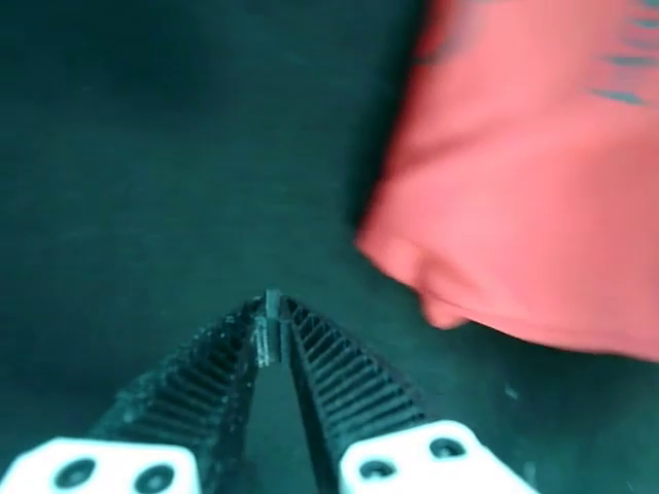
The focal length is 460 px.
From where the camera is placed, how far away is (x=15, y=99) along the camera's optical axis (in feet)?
0.758

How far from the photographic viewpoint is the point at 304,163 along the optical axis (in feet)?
0.713

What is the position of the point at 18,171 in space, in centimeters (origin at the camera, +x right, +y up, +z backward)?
(-15.5, 3.8, -23.3)

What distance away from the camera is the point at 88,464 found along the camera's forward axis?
0.071 meters

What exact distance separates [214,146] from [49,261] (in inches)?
4.02

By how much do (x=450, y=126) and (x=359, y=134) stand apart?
40mm

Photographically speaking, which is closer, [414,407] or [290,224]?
[414,407]

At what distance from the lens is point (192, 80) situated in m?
0.220

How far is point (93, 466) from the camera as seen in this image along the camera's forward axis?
7.1 centimetres

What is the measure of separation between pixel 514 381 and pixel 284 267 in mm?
117

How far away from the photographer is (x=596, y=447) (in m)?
0.205

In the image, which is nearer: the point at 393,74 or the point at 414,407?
the point at 414,407

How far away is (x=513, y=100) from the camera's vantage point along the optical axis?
195 mm

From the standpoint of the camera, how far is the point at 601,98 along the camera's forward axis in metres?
0.191

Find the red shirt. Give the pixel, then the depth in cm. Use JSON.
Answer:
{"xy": [535, 185], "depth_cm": 19.7}

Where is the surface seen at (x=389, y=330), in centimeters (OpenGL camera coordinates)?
(2.8, -3.9, -21.8)

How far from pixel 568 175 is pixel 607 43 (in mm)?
55
